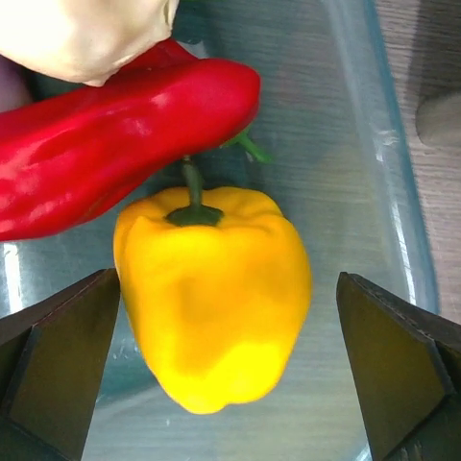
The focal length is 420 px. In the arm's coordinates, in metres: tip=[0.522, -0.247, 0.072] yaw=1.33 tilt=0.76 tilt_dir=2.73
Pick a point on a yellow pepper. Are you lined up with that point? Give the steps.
Yellow pepper: pixel (212, 266)
Spot straight below the gripper: (225, 282)
Gap right in the image ≈ -0.006 m
Gap up in the image ≈ 0.008 m
Image right, in the arm's axes = (cos(yaw), sin(yaw)) = (cos(1.33), sin(1.33)) = (0.238, 0.971)
Image up, in the arm's axes = (-sin(yaw), cos(yaw)) = (-0.971, 0.238)
Move = gap right · image right + gap up · image up = -0.006 · (0.238, 0.971) + 0.008 · (-0.971, 0.238) = (-0.009, -0.004) m
Goal = tip + move = (0.522, -0.247) + (-0.009, -0.004) = (0.513, -0.251) m
Length of the move = √((-0.009)² + (-0.004)²) = 0.010 m
Lined up (within 0.02 m)? 0.010 < 0.02, so yes
